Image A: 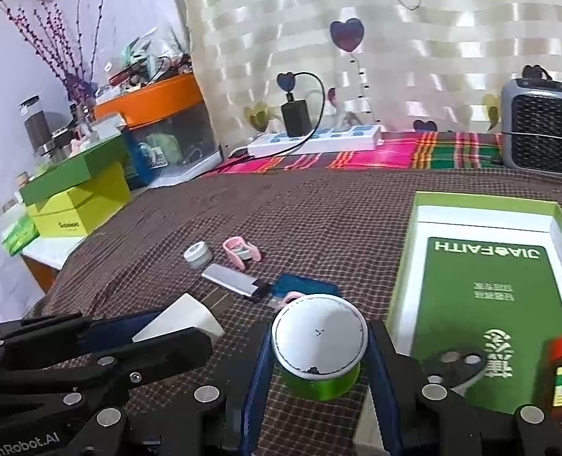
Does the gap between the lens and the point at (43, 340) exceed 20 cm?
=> Nope.
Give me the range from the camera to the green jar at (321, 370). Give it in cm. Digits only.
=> 10.0
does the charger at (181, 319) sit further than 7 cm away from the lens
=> Yep.
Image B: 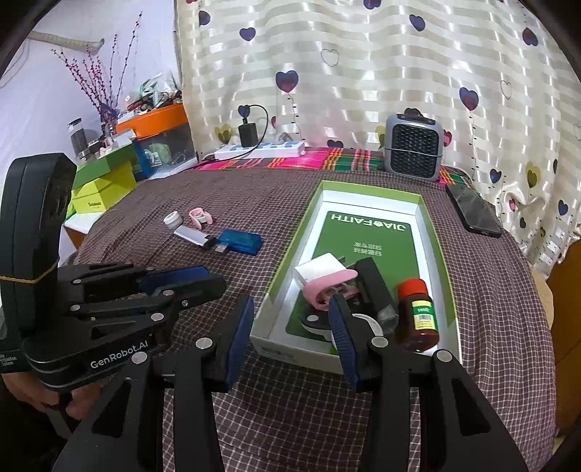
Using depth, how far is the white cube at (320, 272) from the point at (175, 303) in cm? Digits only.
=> 12.1
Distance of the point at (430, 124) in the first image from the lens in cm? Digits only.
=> 55.7
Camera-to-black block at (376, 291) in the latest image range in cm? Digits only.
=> 16.4
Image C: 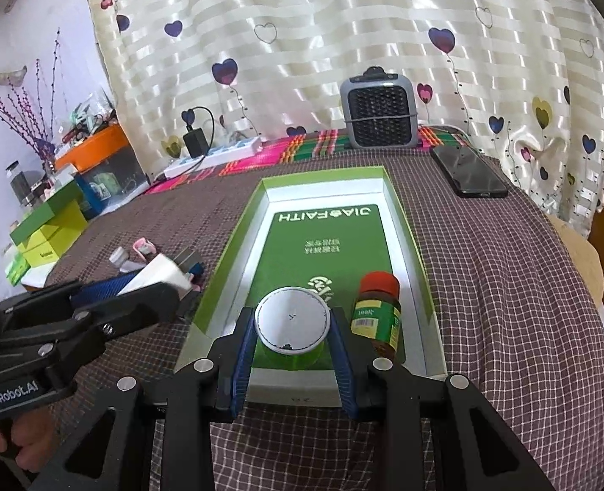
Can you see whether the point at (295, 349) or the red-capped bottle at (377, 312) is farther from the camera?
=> red-capped bottle at (377, 312)
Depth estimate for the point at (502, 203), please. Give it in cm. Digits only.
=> 23.2
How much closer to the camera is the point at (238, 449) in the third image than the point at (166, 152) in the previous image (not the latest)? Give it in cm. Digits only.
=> 48.0
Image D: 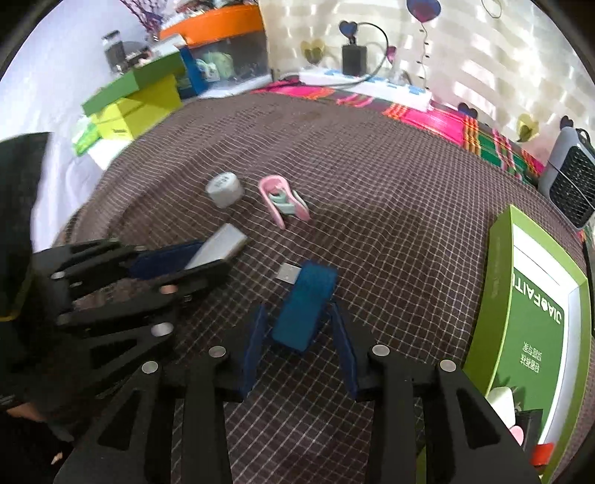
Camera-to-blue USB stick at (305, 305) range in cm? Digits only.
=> 11.9
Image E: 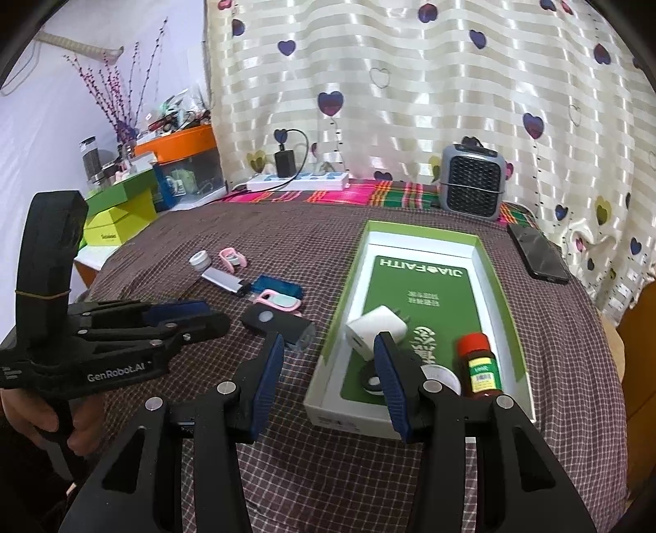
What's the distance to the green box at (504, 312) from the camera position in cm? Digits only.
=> 17.7
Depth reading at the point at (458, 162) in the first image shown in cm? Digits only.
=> 41.8
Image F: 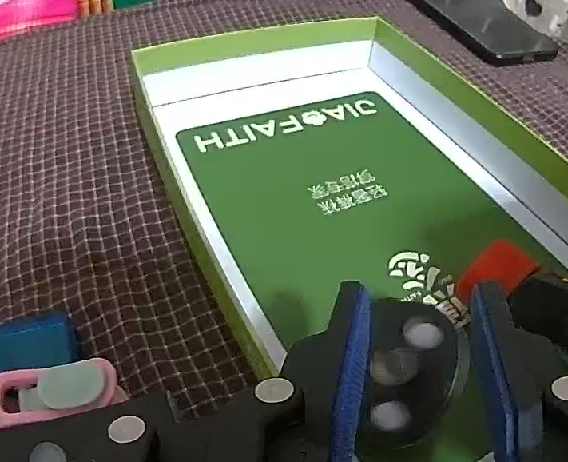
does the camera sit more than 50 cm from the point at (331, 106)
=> Nope.
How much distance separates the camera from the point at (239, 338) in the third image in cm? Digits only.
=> 9.1
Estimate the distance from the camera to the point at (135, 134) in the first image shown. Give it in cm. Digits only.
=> 68.6
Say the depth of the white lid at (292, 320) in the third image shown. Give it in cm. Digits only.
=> 11.0
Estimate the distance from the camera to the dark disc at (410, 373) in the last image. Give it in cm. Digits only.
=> 13.2
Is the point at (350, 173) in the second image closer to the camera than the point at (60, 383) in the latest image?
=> Nope.
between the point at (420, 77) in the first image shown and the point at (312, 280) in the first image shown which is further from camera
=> point at (420, 77) in the first image shown
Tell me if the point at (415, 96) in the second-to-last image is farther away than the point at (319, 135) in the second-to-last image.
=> Nope.
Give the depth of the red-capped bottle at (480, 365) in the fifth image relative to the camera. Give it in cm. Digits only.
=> 13.8
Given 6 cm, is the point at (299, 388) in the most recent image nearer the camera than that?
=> Nope.
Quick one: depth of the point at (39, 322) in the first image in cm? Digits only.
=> 14.7
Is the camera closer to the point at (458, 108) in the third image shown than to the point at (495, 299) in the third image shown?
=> Nope.
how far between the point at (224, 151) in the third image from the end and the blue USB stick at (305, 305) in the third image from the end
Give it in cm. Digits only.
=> 20.1
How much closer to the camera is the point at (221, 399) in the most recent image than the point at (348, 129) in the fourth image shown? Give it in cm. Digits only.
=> 9.2
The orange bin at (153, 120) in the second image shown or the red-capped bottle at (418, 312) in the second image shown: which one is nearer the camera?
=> red-capped bottle
